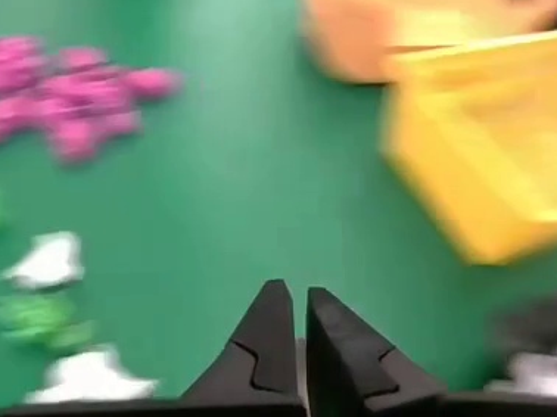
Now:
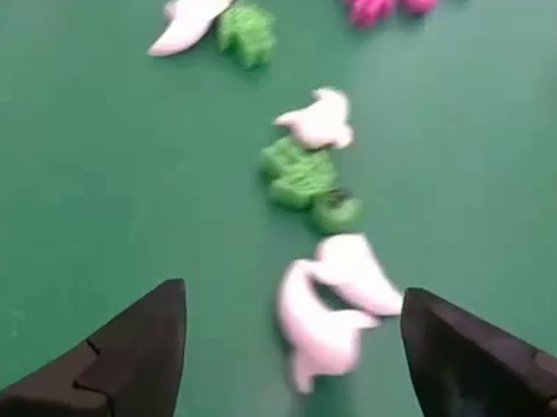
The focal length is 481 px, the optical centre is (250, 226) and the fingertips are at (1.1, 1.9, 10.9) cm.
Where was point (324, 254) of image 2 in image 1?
[66, 378]
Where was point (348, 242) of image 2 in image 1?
[84, 360]
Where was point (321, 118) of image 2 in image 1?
[45, 265]
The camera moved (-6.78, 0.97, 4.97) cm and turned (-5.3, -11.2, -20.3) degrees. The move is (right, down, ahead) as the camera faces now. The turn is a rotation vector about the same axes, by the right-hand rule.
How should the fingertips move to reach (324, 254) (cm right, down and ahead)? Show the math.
In image 1: (66, 378)
Lens distortion: small
Without the rotation = (66, 378) rotated by (5.3, 11.2, 20.3) degrees = (138, 272)
Disparity in x = 138 - 324 = -186 px
Pixels from centre = 138 - 250 = -112 px
Depth = (focal length · move right - pixels from centre · move ahead) / disparity = (481 · (-6.78) - (-112) · 4.97) / (-186) = (-3261.18 - (-556.64)) / (-186) = -2704.54 / (-186) = 14.5 cm
Right of the camera = (x - centre x) · depth / focal length = (324 - 250) · 14.5 / 481 = 2.2 cm
Down from the camera = (y - centre y) · depth / focal length = (254 - 226) · 14.5 / 481 = 0.8 cm
From the fingertips = (right, down, depth) - fingertips = (2.2, 0.8, 14.5) - (1.1, 1.9, 10.9) = (1.1, -1.1, 3.6) cm
Would the fingertips close on that exact spot? no
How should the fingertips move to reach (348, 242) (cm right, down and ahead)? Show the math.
In image 1: (84, 360)
Lens distortion: small
Without the rotation = (84, 360) rotated by (5.3, 11.2, 20.3) degrees = (158, 263)
Disparity in x = 158 - 348 = -190 px
Pixels from centre = 158 - 250 = -92 px
Depth = (focal length · move right - pixels from centre · move ahead) / disparity = (481 · (-6.78) - (-92) · 4.97) / (-190) = (-3261.18 - (-457.24)) / (-190) = -2803.94 / (-190) = 14.8 cm
Right of the camera = (x - centre x) · depth / focal length = (348 - 250) · 14.8 / 481 = 3.0 cm
Down from the camera = (y - centre y) · depth / focal length = (242 - 226) · 14.8 / 481 = 0.5 cm
From the fingertips = (right, down, depth) - fingertips = (3.0, 0.5, 14.8) - (1.1, 1.9, 10.9) = (1.9, -1.4, 3.9) cm
Would the fingertips close on that exact spot? no
